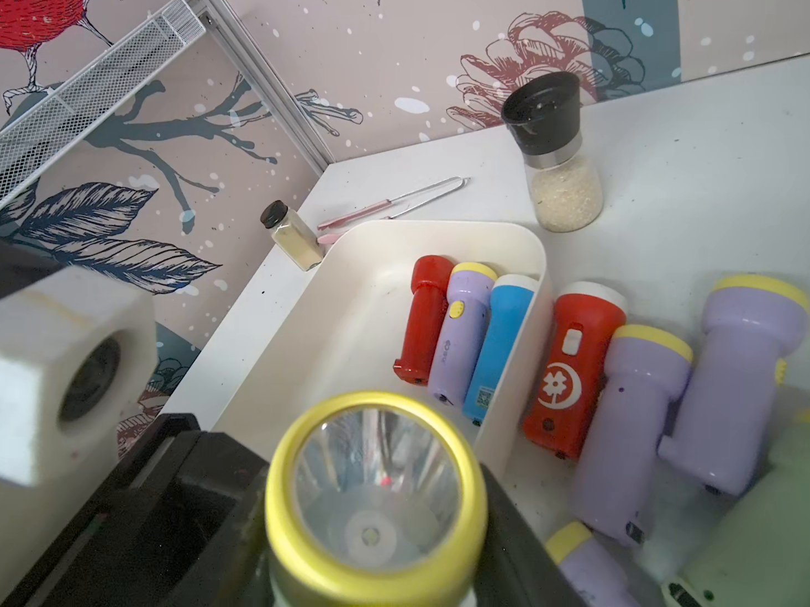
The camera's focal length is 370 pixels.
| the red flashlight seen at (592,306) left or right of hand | right |
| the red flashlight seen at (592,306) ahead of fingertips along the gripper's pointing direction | 17.1 centimeters |
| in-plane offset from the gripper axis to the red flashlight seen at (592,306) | right 15.8 centimeters, down 5.5 centimeters |
